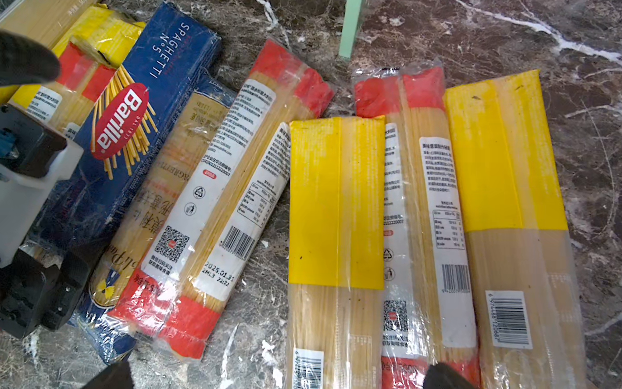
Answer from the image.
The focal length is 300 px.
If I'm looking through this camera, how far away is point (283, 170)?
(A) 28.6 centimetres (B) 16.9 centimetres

(A) 28.6 centimetres

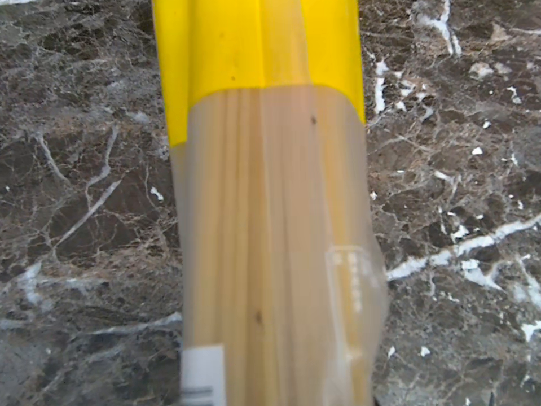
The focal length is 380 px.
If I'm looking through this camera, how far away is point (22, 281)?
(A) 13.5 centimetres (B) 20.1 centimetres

(B) 20.1 centimetres

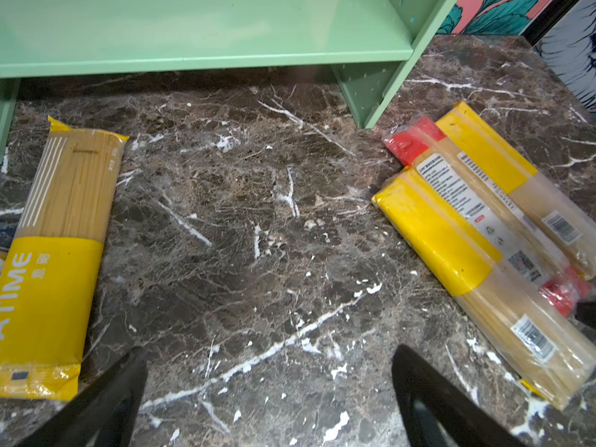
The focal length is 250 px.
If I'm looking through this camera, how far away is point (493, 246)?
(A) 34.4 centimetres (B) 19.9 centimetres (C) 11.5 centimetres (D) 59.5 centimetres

(A) 34.4 centimetres

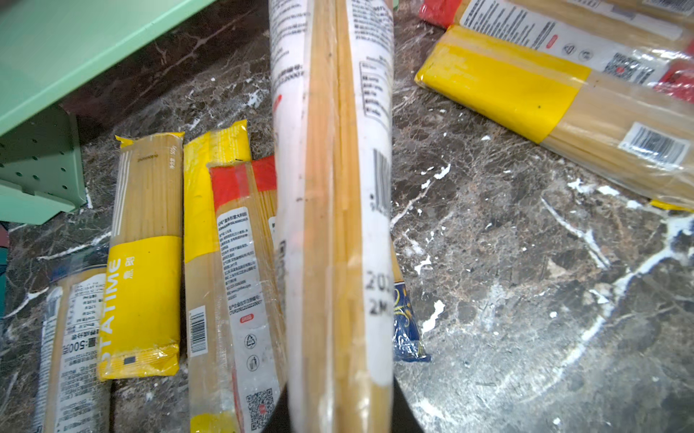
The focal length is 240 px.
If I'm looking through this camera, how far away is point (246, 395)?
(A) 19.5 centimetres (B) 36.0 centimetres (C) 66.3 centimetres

(A) 19.5 centimetres

